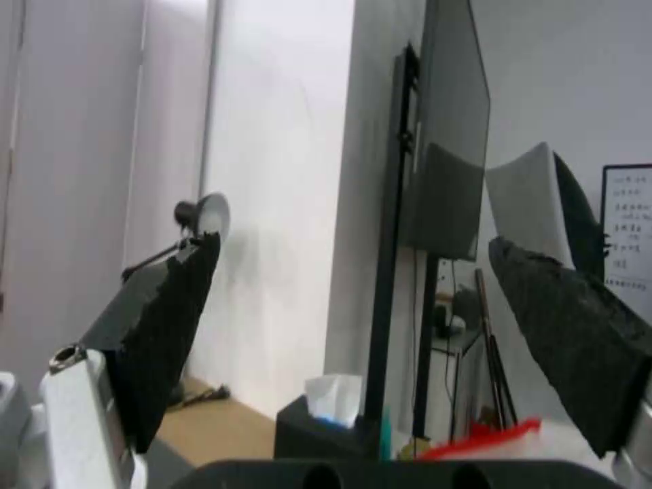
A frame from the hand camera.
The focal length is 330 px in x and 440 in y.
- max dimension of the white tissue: 12 centimetres
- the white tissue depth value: 72 centimetres
